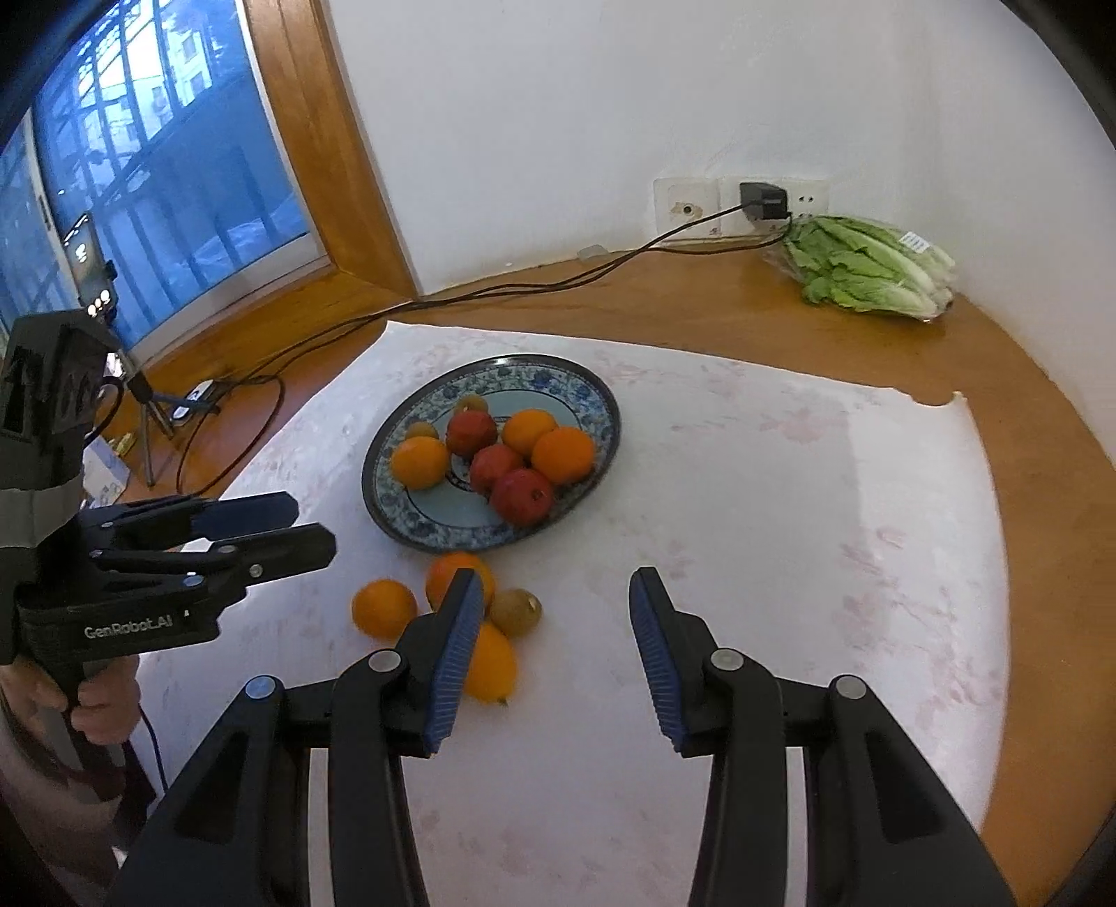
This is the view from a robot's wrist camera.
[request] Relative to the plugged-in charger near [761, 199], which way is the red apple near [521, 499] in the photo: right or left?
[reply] left
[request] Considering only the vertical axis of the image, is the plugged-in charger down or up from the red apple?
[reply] up
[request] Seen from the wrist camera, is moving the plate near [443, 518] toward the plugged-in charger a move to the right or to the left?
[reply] right
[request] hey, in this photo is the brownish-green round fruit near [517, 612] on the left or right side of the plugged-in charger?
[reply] left
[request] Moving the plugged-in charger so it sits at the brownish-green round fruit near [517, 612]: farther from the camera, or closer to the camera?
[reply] closer
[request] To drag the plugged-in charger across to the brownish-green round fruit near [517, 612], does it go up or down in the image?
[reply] down
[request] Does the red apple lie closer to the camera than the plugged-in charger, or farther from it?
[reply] closer
